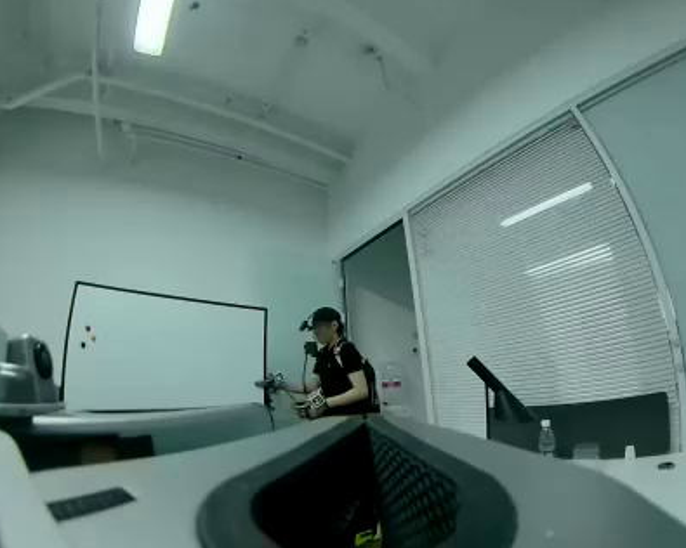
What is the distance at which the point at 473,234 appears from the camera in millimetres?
1339

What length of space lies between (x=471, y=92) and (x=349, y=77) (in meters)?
1.047

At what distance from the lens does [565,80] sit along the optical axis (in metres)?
0.911

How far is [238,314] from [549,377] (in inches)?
66.03

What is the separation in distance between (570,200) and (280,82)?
2279 millimetres

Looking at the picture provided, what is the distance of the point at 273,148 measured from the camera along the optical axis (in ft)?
8.012

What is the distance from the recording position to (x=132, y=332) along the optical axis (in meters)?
1.237

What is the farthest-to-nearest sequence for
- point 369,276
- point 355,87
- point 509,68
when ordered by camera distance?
point 369,276 → point 355,87 → point 509,68

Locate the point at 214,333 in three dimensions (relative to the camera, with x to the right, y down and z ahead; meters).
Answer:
(-0.753, 0.338, 1.445)

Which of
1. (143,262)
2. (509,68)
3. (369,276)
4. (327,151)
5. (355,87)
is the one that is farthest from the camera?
(369,276)

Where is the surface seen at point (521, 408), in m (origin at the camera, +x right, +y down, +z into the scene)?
(0.586, 0.444, 0.682)

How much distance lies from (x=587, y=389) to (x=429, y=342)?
0.872 metres

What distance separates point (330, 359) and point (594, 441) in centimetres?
139.5

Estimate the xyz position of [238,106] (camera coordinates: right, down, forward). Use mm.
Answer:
(-963, -1515, 2134)

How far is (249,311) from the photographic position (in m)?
1.592

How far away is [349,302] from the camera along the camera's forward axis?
2612mm

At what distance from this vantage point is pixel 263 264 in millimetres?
2175

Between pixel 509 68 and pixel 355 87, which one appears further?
pixel 355 87

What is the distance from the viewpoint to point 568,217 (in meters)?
0.910

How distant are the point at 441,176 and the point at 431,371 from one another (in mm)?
1230

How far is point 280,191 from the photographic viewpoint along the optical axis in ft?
8.444

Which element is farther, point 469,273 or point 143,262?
point 143,262
